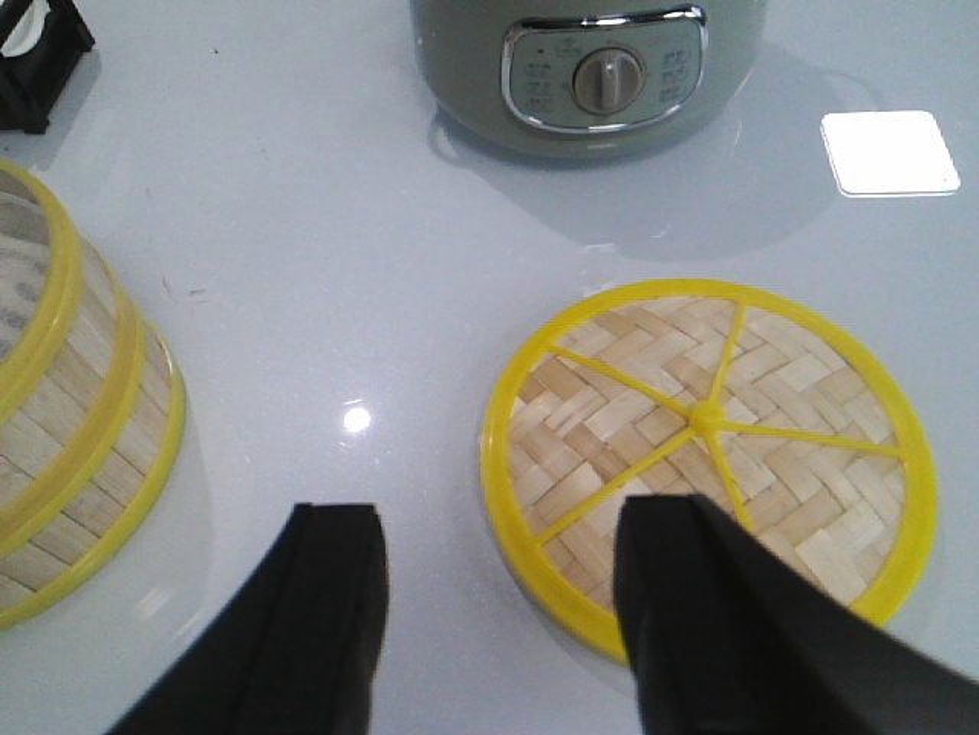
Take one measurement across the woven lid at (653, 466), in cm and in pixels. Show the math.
True span ≈ 21.8 cm
Edges: (485, 490), (919, 429)
Span in pixels = √((919 − 485)² + (490 − 429)²) = 438 px
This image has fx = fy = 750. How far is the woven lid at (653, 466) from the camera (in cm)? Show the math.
Depth = focal length × true span ÷ span in pixels = 750 × 21.8 ÷ 438 = 37.3 cm
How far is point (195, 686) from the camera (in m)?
0.072
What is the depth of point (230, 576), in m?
0.379
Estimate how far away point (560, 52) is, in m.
0.434
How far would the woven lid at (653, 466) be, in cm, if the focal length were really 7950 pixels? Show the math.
Depth = focal length × true span ÷ span in pixels = 7950 × 21.8 ÷ 438 = 395.7 cm
